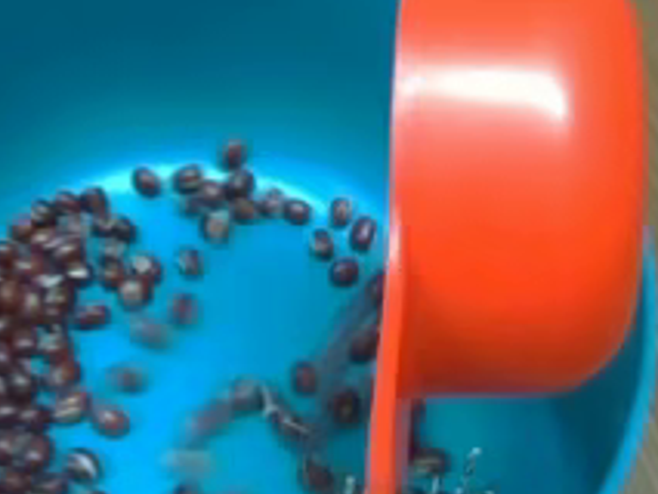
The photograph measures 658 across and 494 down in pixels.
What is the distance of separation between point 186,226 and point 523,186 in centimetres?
14.9

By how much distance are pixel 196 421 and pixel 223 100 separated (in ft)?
0.25

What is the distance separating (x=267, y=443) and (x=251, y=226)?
5.5 cm

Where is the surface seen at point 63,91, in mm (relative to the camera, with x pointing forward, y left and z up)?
(237, 61, 37)

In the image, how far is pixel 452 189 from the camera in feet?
0.36

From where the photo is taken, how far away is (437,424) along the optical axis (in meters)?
0.22

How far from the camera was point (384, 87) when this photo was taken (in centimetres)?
22.9

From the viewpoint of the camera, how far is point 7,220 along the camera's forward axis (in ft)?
0.79

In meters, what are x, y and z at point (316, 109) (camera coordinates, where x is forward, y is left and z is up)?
(0.242, 0.002, 0.033)

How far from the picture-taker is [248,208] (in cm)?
24.8

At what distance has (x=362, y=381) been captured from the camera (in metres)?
0.23

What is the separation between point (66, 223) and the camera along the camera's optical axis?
24.2cm

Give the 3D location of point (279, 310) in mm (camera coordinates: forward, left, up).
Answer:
(237, 11, -14)

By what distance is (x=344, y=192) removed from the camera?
0.809ft

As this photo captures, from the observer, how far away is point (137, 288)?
236mm
